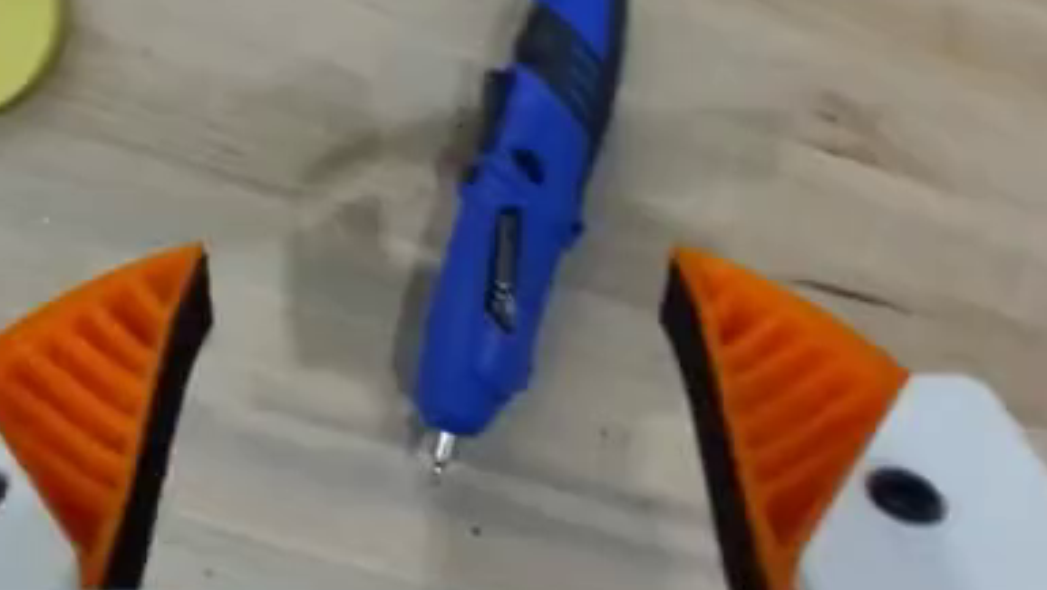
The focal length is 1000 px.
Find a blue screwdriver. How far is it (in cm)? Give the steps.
Pixel: (550, 91)
Edge pixels: (459, 202), (581, 232)
Size in the image = sqrt((581 - 459)^2 + (232 - 202)^2) = 126 px
Real size: about 5.3 cm
Depth = focal length * real size / size in the image = 1000 * 5.3 / 126 = 42.1 cm
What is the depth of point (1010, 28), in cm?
45.2
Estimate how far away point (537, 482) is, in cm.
45.0
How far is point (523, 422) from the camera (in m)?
0.447
